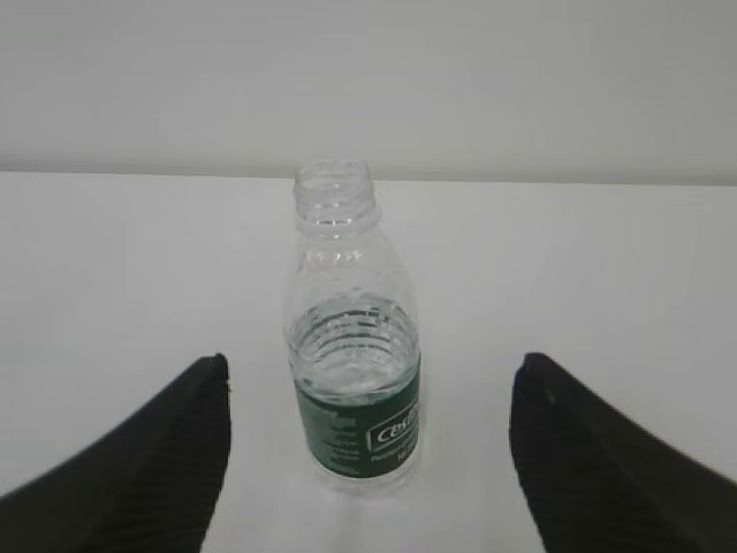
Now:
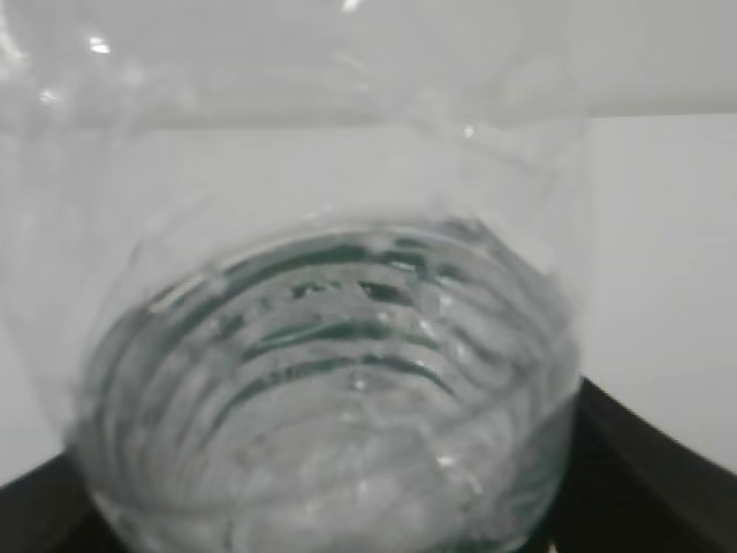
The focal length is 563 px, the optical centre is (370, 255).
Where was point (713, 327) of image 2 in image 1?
[539, 322]
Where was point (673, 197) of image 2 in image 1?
[544, 245]
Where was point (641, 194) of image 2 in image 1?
[528, 242]
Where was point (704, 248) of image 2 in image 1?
[550, 278]
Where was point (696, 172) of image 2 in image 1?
[562, 228]
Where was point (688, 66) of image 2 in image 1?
[576, 151]
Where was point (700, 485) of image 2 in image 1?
on the gripper
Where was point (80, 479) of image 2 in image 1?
on the gripper
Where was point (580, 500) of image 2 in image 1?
on the gripper
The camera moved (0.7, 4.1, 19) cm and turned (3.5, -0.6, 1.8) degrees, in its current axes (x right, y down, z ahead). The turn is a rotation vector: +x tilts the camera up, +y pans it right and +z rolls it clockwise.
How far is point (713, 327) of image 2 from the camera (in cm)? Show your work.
In image 1: (539, 322)
Lens distortion: small
Corrected for the turn = (539, 322) rotated by (-3.5, 0.6, -1.8) degrees = (550, 352)
Shift in x = 550 − 713 = -163 px
Pixels from centre = 550 − 370 = 180 px
Depth = (focal length × move right − pixels from centre × move ahead) ÷ shift = (563 × 0.7 − 180 × 19) ÷ (-163) = (394.1 − 3420) ÷ (-163) = -3025.9 ÷ (-163) = 18.6 cm
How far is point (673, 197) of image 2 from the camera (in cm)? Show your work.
In image 1: (544, 245)
Lens distortion: small
Corrected for the turn = (544, 245) rotated by (-3.5, 0.6, -1.8) degrees = (551, 274)
Shift in x = 551 − 673 = -122 px
Pixels from centre = 551 − 370 = 181 px
Depth = (focal length × move right − pixels from centre × move ahead) ÷ shift = (563 × 0.7 − 181 × 19) ÷ (-122) = (394.1 − 3439) ÷ (-122) = -3044.9 ÷ (-122) = 25.0 cm
